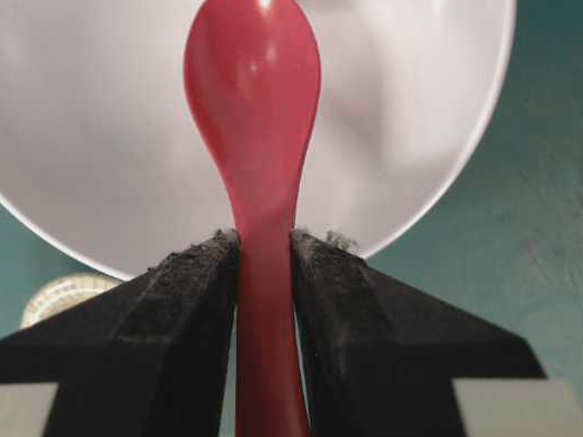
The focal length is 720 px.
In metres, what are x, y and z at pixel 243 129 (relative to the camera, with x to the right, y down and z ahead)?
(-0.012, -0.022, 0.175)

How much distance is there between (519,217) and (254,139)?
0.402ft

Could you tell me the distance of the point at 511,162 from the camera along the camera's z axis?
0.248 m

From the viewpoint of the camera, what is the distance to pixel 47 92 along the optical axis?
0.216 m

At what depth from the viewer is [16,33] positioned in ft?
0.666

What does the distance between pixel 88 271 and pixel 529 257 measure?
0.539 ft

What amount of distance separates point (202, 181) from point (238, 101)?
0.068 meters

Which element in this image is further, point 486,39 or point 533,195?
point 533,195

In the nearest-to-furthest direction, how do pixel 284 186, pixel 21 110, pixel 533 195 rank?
pixel 284 186, pixel 21 110, pixel 533 195

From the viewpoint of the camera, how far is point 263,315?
0.517ft

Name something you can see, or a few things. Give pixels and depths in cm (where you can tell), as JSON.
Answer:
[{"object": "spoon", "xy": [253, 83]}, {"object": "bowl", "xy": [58, 105], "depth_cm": 22.0}]

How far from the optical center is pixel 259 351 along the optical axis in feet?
0.508

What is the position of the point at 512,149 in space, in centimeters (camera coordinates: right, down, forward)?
(7.5, -2.3, 24.6)

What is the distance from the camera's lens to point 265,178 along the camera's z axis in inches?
6.73

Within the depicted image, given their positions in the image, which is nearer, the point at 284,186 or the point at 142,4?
the point at 284,186

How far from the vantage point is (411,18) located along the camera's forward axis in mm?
209

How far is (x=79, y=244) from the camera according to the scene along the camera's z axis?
0.207 metres

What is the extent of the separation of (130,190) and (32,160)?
0.033 metres
